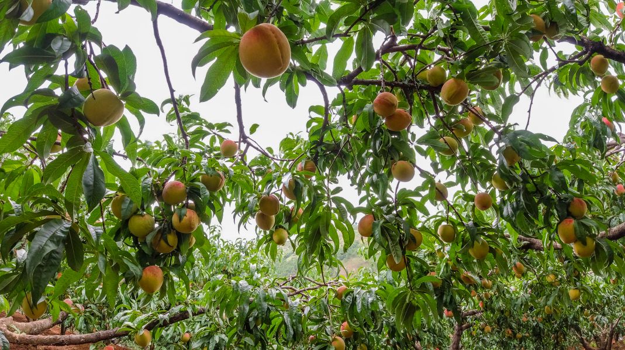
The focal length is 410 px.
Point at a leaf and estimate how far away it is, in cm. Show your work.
Position in the image: (45, 254)
Edge pixels: (33, 299), (58, 218)
Size in pixels = √((58 - 33)² + (299 - 218)²) = 85 px
Real size ≈ 11.0 cm
Depth = focal length · real size / size in pixels = 410 · 11.0 / 85 = 53.1 cm
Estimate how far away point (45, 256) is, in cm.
54.2
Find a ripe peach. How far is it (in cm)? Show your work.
Position in the image: (264, 51)
Edge pixels: (255, 26), (274, 76)
Size in pixels = √((274 - 255)² + (76 - 26)²) = 53 px
Real size ≈ 7.6 cm
Depth = focal length · real size / size in pixels = 410 · 7.6 / 53 = 58.8 cm
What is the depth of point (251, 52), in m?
0.583
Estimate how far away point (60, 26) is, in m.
0.565
